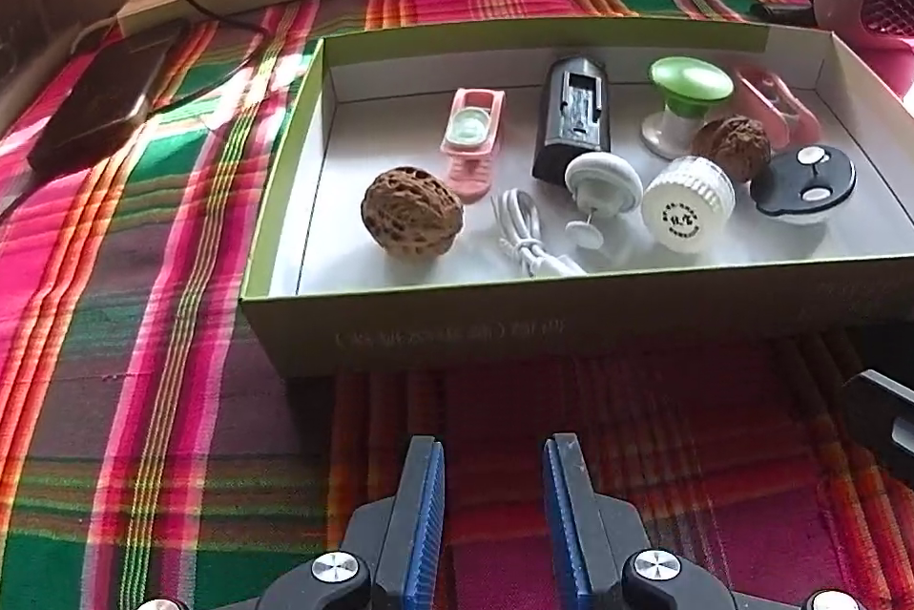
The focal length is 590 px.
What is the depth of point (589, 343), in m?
0.15
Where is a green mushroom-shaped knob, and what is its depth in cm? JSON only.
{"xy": [689, 82], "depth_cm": 19.9}
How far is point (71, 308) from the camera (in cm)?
18.4
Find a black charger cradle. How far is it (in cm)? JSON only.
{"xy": [572, 118], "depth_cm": 20.1}
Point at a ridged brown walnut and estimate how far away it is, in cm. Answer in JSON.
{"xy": [412, 223], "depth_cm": 16.9}
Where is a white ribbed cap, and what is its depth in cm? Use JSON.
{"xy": [687, 219], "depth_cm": 17.9}
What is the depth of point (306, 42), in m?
0.30
